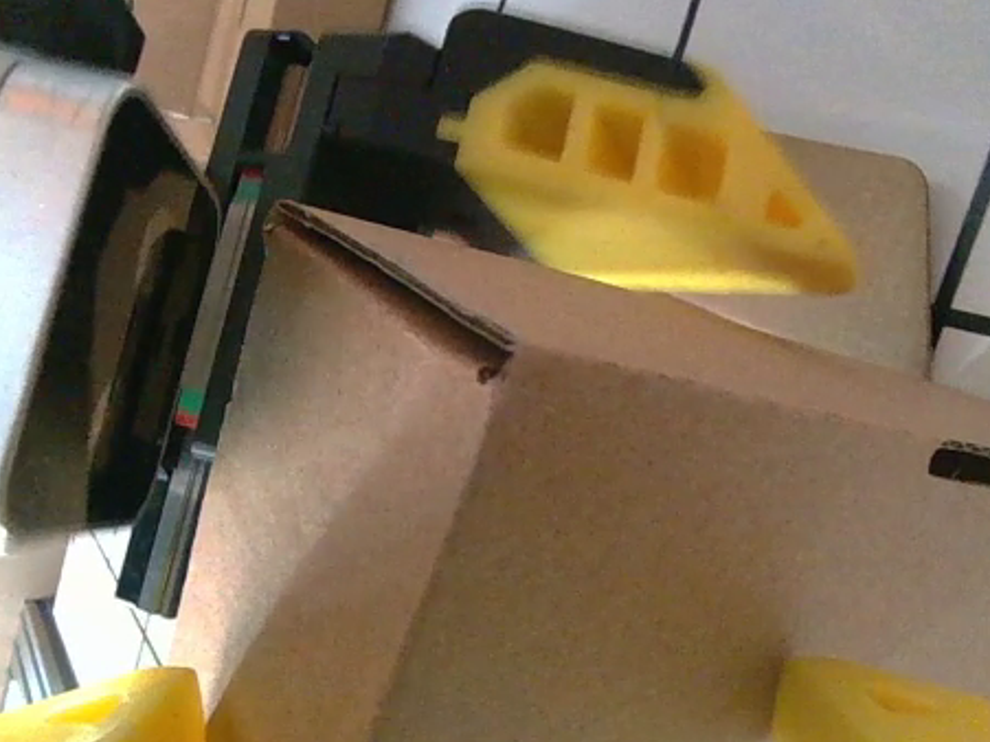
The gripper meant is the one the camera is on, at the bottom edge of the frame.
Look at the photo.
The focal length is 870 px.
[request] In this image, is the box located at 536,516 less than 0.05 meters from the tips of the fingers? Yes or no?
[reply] Yes.
